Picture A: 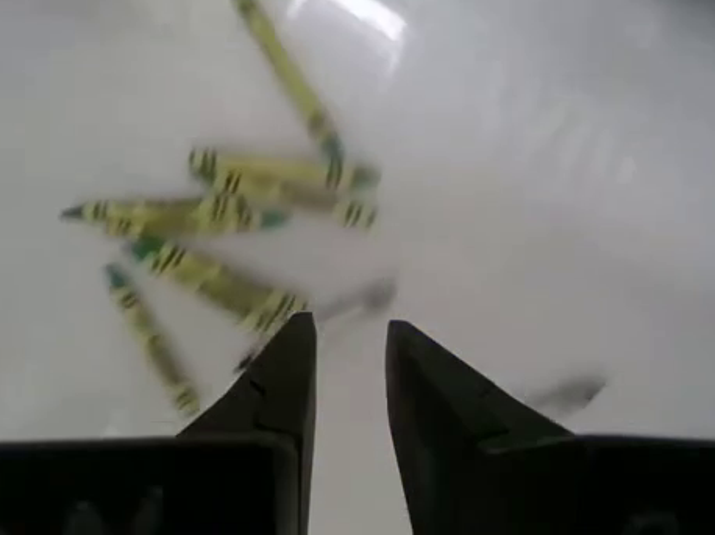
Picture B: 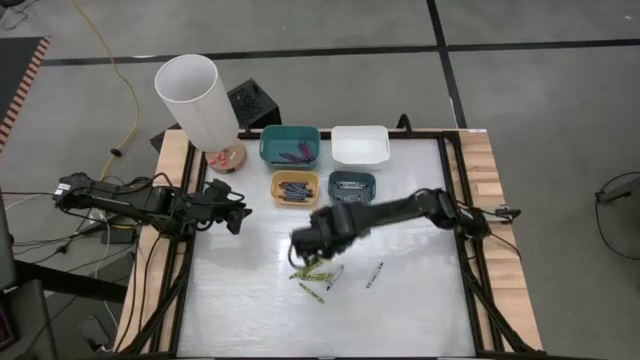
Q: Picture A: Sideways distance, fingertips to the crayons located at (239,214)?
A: left by 4.3 cm
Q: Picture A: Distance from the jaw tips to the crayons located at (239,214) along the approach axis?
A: 14.8 cm
